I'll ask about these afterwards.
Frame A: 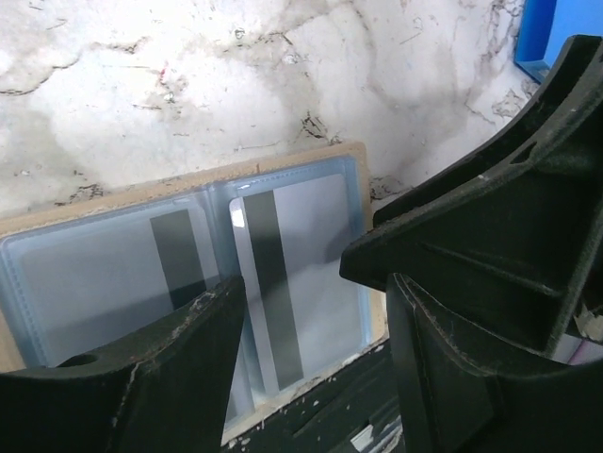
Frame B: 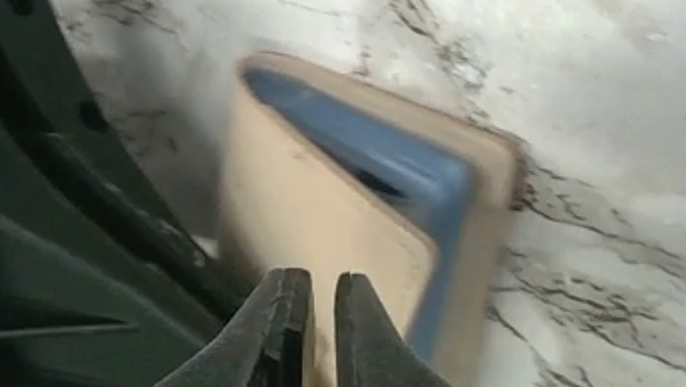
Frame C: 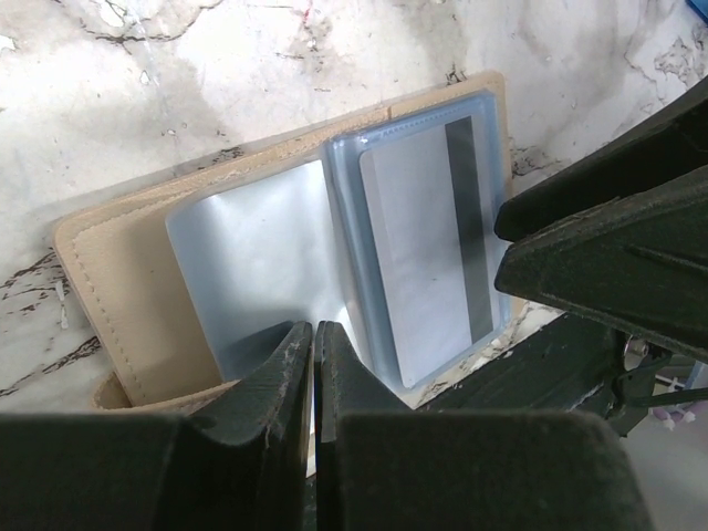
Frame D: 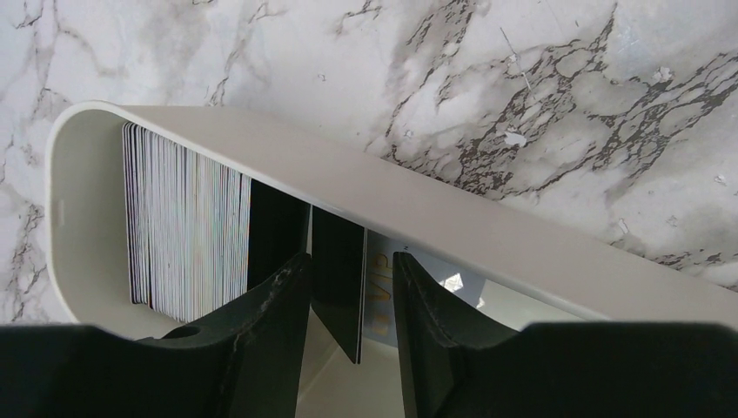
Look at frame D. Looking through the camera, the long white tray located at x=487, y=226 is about 0.132 metres away.
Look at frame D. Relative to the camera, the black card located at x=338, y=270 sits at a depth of 0.182 metres.
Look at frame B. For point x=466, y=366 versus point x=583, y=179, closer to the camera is point x=583, y=179.
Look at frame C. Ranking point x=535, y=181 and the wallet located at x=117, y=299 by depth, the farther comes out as point x=535, y=181.
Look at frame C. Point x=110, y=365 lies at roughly 0.121 metres from the camera.
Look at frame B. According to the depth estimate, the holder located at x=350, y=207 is 0.188 metres from the camera.
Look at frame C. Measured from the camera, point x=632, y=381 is 0.307 metres away.
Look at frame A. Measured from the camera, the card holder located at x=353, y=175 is 0.182 metres away.
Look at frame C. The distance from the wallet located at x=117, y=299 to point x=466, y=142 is 0.121 metres.
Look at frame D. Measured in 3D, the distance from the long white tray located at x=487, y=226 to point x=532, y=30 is 0.082 metres.
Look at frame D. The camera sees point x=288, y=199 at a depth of 0.167 metres.
